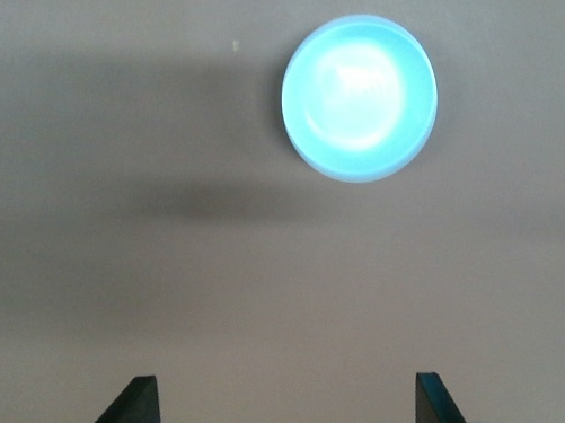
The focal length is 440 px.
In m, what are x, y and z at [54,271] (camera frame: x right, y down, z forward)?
(-0.218, 0.058, 0.434)

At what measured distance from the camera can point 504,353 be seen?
17.83 inches

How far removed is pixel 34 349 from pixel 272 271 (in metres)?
0.261

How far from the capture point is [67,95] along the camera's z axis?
38.2 cm

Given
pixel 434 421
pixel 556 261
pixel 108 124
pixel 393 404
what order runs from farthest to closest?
pixel 393 404 → pixel 556 261 → pixel 108 124 → pixel 434 421

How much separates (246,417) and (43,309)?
0.791 feet

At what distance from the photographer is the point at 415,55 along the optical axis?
0.337 metres

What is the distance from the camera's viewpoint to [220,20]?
14.13 inches

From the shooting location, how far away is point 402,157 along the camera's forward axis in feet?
1.159

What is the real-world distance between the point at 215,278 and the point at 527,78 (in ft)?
1.107

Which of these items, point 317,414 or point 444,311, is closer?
point 444,311

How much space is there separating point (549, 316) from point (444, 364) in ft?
0.400

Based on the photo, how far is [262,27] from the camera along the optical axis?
36.0 centimetres

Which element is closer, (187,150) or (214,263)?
(187,150)

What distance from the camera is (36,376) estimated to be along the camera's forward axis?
1.553 ft

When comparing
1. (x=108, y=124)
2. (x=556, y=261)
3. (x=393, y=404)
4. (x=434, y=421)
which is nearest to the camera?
(x=434, y=421)

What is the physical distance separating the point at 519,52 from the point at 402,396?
36.8 cm

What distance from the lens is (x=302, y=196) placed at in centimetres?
40.4

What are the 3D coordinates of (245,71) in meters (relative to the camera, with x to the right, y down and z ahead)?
(-0.031, -0.117, 0.371)

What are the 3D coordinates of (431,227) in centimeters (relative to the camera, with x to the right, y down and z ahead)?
(14.3, 1.5, 41.0)

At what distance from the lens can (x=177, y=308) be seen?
1.456ft

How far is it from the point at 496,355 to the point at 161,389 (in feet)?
1.201

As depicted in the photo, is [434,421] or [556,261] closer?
[434,421]
